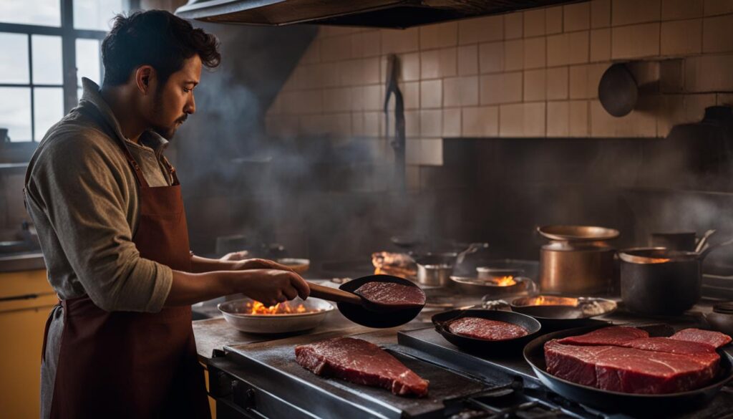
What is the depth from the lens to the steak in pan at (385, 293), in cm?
229.9
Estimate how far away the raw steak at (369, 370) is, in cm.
191.0
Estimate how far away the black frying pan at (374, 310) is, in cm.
229.5
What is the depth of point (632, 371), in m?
1.674
